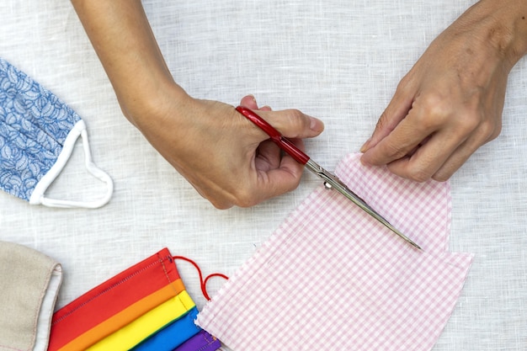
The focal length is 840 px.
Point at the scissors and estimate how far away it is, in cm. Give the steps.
Location: (318, 170)
Edge pixels: (236, 108), (419, 249)
Size in pixels = √((419 - 236)² + (249 - 108)²) = 231 px
Physical size ≈ 16.0 cm
Distance from the camera = focal length × physical size / size in pixels = 840 × 16.0 / 231 = 58.2 cm
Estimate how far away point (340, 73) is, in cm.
61.6
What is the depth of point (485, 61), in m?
0.577
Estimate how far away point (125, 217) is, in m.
0.621
